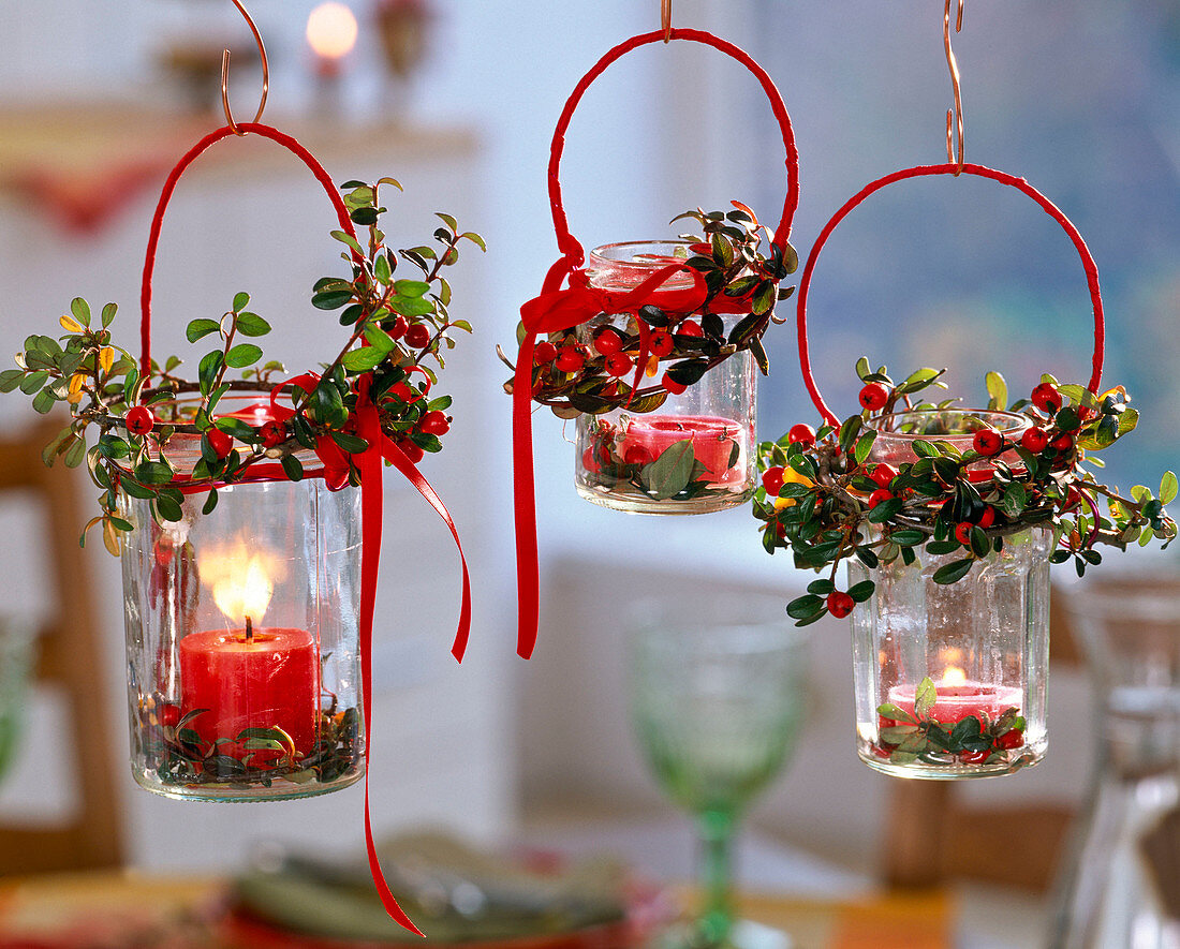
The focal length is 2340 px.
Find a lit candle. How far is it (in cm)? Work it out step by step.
Position in the image: (248, 662)
Opposite edges: (229, 550), (267, 760)
Span in the image = sqrt((267 - 229)^2 + (760 - 550)^2) = 213 px
Actual span ≈ 6.2 cm
Depth = focal length * actual span / span in the image = 2340 * 6.2 / 213 = 68.1 cm
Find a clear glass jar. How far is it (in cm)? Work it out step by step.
Position in the image: (952, 640)
Opposite edges: (947, 779), (955, 411)
Span in the image = sqrt((955 - 947)^2 + (779 - 411)^2) = 368 px
Actual span ≈ 10.8 cm
Depth = focal length * actual span / span in the image = 2340 * 10.8 / 368 = 68.7 cm
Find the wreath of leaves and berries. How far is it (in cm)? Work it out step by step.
Position in the image: (669, 334)
Opposite edges: (544, 404), (790, 247)
Span in the image = sqrt((790 - 544)^2 + (404 - 247)^2) = 292 px
Actual span ≈ 8.4 cm
Depth = focal length * actual span / span in the image = 2340 * 8.4 / 292 = 67.3 cm
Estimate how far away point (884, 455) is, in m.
0.672
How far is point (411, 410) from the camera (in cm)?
66.6
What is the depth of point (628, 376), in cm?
68.2
